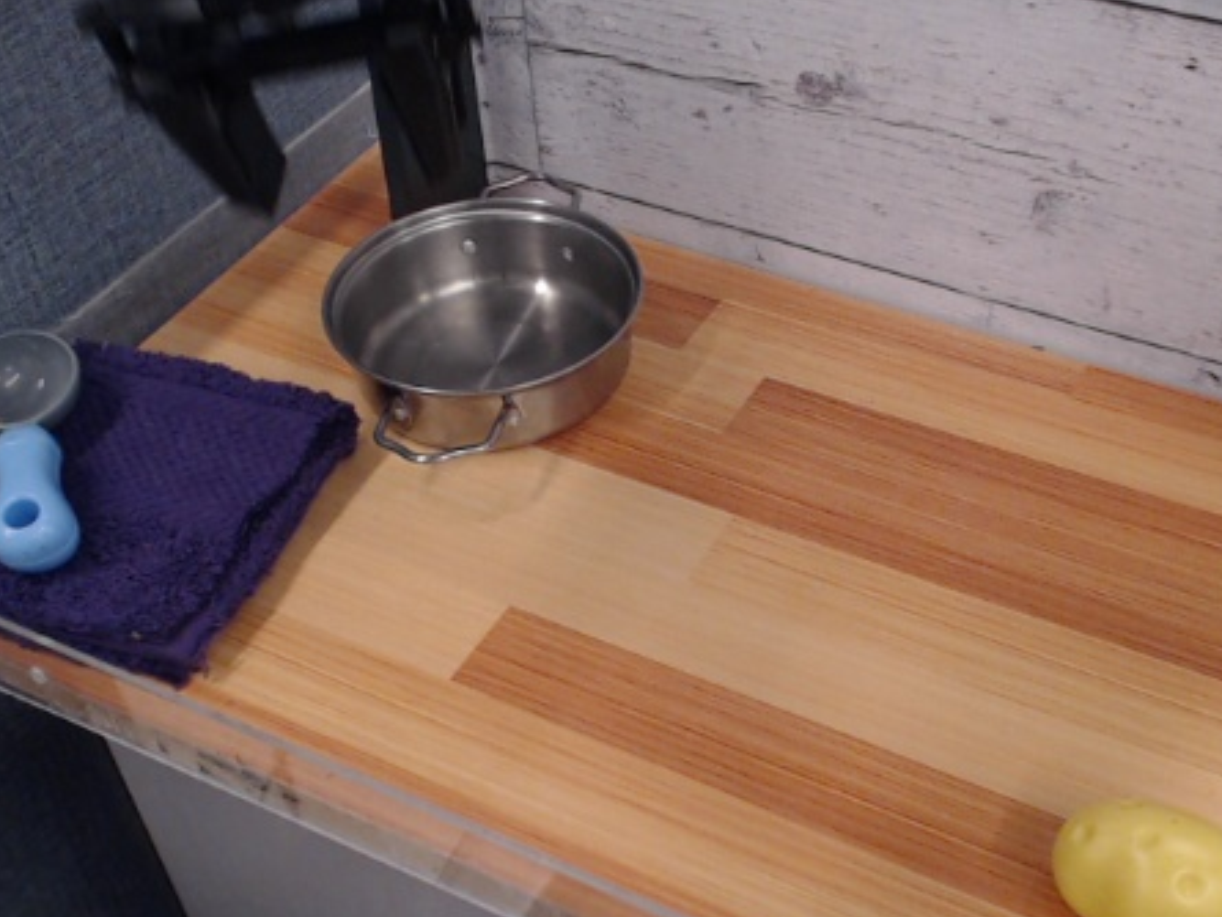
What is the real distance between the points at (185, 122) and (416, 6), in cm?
7.1
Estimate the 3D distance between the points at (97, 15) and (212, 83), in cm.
3.2
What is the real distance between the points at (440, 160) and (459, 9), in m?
0.04
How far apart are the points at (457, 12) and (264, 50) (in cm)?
5.3
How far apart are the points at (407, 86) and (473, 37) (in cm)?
2.1
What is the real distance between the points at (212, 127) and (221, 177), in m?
0.02
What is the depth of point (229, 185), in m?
0.46
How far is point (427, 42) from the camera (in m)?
0.42
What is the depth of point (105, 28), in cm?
42.7
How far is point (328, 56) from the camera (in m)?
0.44
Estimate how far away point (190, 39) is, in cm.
44.4
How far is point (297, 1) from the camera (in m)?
0.41
